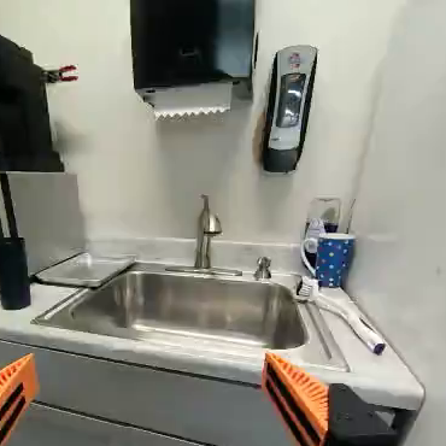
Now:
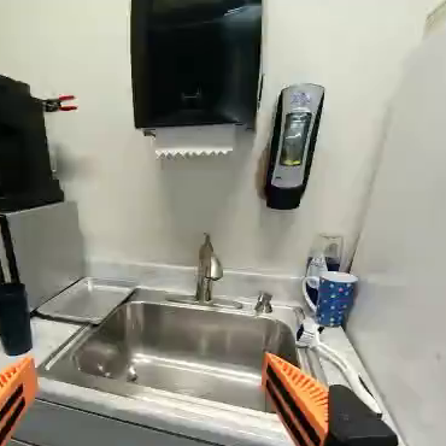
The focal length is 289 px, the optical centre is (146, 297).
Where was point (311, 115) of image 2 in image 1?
[305, 76]
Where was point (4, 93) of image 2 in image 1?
[7, 54]
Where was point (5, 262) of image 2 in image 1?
[4, 217]
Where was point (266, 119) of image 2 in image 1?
[262, 83]
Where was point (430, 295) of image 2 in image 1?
[428, 220]
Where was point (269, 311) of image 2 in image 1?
[268, 277]
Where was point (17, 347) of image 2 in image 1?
[16, 300]
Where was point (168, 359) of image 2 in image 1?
[167, 330]
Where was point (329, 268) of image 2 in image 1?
[327, 230]
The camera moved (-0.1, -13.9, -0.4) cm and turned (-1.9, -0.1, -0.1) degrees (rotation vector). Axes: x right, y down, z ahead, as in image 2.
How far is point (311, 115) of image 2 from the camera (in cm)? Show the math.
Same point in image 1: (305, 76)
Lens distortion: too large to triangulate
Estimated depth ≈ 70.9 cm
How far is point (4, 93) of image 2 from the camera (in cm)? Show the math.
Same point in image 1: (7, 54)
Lens distortion: too large to triangulate
Estimated depth ≈ 72.8 cm
